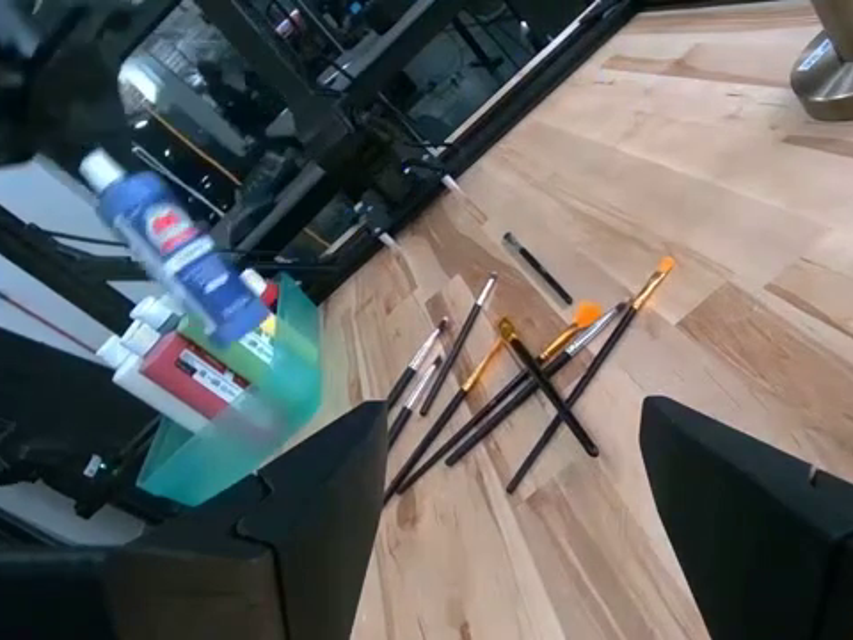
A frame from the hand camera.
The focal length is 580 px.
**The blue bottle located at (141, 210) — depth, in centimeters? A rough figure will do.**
42 cm

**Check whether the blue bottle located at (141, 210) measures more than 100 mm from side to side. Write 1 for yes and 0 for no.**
0

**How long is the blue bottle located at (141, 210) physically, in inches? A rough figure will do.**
7 in

